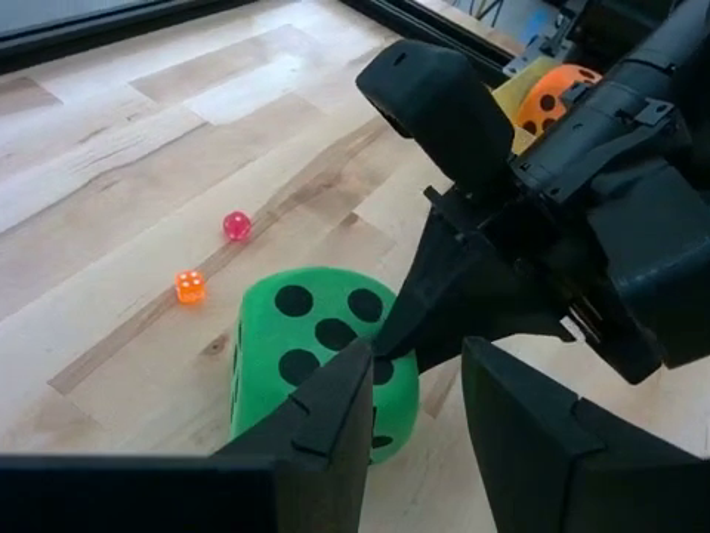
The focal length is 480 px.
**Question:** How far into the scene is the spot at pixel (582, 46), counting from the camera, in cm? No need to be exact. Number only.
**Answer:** 52

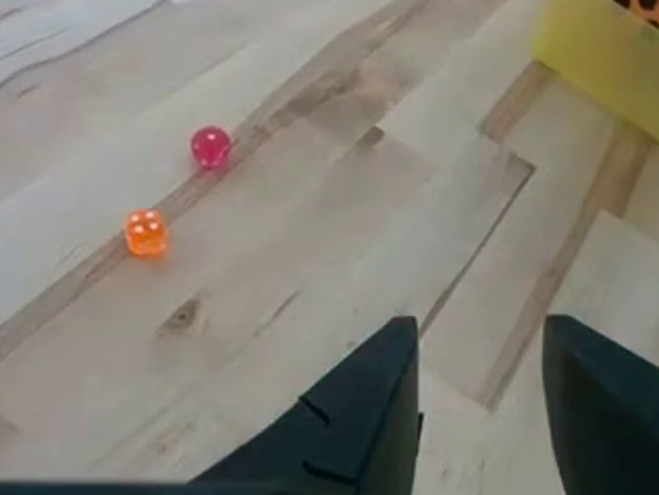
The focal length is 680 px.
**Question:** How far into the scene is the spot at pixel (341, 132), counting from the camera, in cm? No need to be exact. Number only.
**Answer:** 37

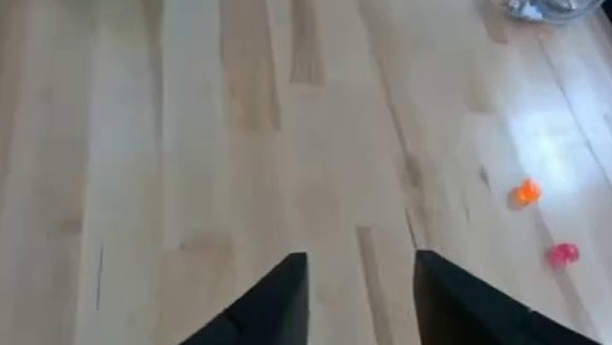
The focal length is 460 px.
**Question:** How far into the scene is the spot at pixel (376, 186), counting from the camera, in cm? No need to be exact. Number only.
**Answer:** 36

